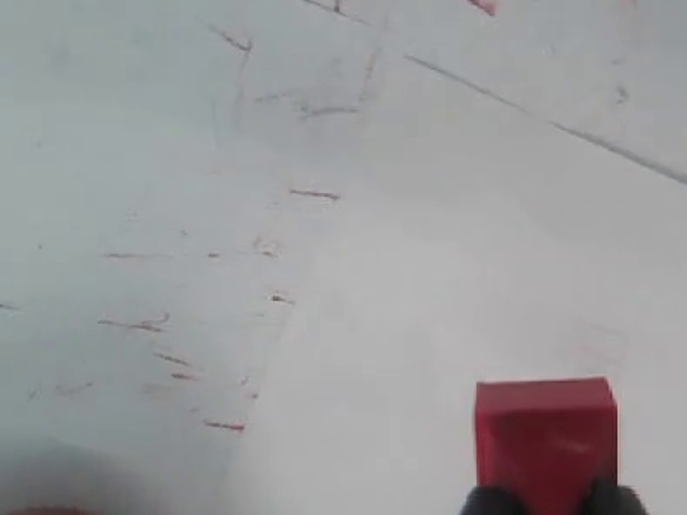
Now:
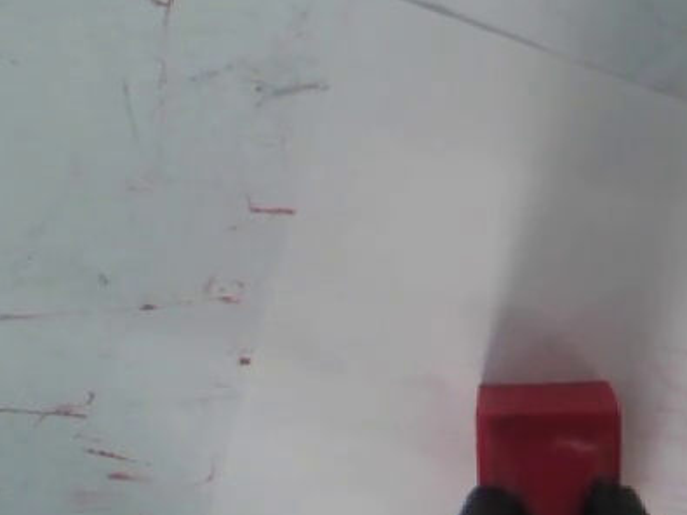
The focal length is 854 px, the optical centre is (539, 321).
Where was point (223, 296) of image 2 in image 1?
[266, 251]
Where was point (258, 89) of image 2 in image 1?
[303, 109]
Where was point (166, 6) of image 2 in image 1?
[246, 50]
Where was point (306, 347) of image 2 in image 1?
[321, 291]
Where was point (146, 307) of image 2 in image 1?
[212, 255]
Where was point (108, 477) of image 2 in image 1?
[171, 376]
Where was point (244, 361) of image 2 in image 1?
[276, 298]
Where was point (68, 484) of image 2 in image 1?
[143, 380]
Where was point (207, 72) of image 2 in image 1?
[270, 95]
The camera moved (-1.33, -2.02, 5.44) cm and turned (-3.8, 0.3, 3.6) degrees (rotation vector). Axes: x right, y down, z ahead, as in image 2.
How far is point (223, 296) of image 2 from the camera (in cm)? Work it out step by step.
Same point in image 1: (266, 251)
Lens distortion: small
With the camera's turn undone = (266, 251) rotated by (3.8, -0.3, -3.6) degrees = (253, 211)
Disparity in y = 211 − 296 = -85 px
Pixels from centre = 211 − 321 = -110 px
Depth = (focal length × move down − pixels from centre × move ahead) ÷ disparity = (854 × (-2.02) − (-110) × 5.44) ÷ (-85) = (-1725.08 − (-598.4)) ÷ (-85) = -1126.68 ÷ (-85) = 13.3 cm
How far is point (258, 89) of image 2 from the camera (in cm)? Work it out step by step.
Same point in image 1: (303, 109)
Lens distortion: small
With the camera's turn undone = (303, 109) rotated by (3.8, -0.3, -3.6) degrees = (279, 63)
Disparity in y = 63 − 89 = -26 px
Pixels from centre = 63 − 321 = -258 px
Depth = (focal length × move down − pixels from centre × move ahead) ÷ disparity = (854 × (-2.02) − (-258) × 5.44) ÷ (-26) = (-1725.08 − (-1403.52)) ÷ (-26) = -321.56 ÷ (-26) = 12.4 cm
